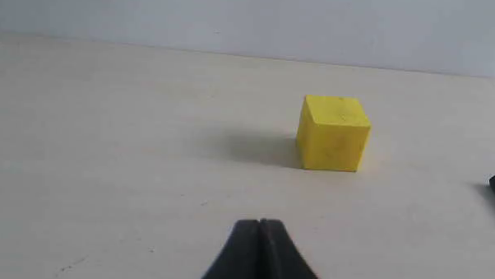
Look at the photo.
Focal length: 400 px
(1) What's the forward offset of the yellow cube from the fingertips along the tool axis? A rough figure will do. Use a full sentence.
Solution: Counting only the direction the gripper points, the yellow cube is ahead of the jaw tips by 28cm.
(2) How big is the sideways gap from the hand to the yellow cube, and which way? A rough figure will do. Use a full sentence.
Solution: Measured left/right from the fingertips, the yellow cube sits 7cm right.
